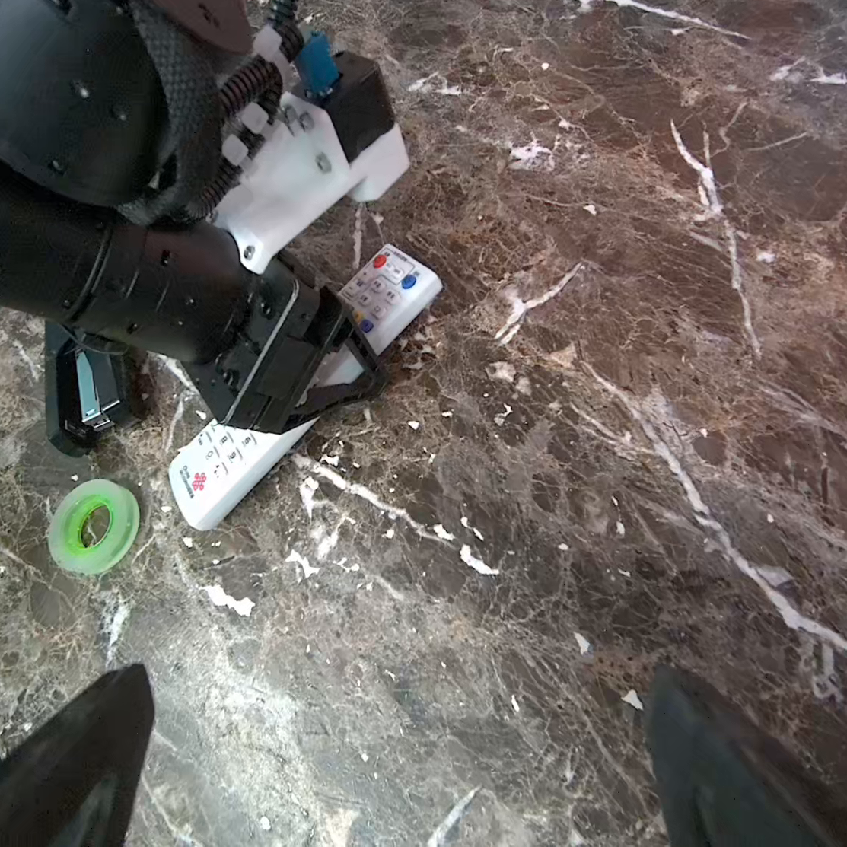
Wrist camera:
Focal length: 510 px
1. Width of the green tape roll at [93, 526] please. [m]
That'd be about 0.053 meters.
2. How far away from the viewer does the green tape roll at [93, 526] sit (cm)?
It's about 31.3 centimeters away.
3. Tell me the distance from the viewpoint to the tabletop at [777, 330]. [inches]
It's about 10.9 inches away.
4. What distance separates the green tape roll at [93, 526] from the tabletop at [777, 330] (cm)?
They're about 40.6 centimeters apart.
